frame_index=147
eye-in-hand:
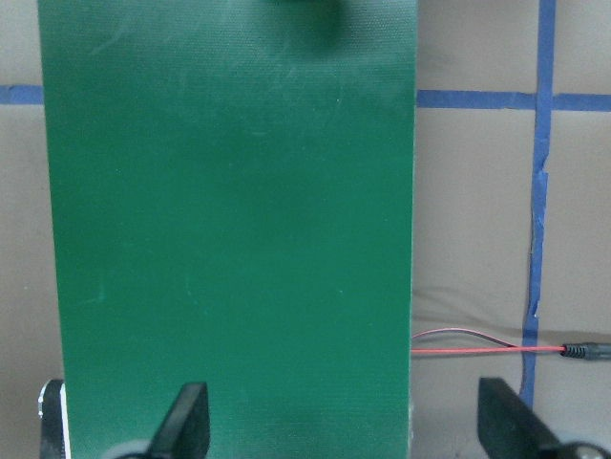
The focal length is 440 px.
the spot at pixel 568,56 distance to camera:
259 millimetres.
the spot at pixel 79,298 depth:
182 millimetres.
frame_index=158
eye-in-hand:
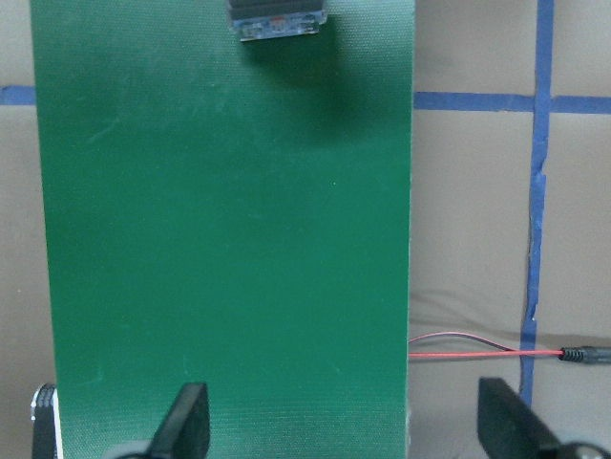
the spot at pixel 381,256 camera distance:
187 millimetres.
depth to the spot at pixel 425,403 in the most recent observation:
275 millimetres.
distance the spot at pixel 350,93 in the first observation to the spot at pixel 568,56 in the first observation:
162 millimetres.
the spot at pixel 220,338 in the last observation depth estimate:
187 millimetres.
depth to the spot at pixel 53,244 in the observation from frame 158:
176 millimetres.
